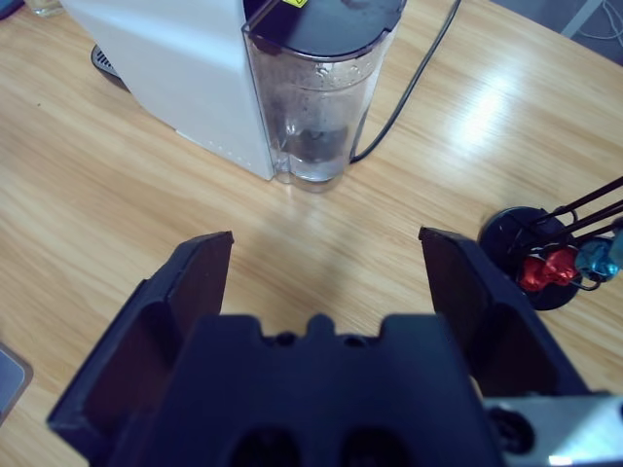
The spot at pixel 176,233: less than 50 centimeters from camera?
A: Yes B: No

A

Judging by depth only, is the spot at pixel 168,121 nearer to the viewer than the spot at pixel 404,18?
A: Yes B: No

A

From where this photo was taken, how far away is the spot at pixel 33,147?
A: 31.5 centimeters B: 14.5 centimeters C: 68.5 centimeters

A

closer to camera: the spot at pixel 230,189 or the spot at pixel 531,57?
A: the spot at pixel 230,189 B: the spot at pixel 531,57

A

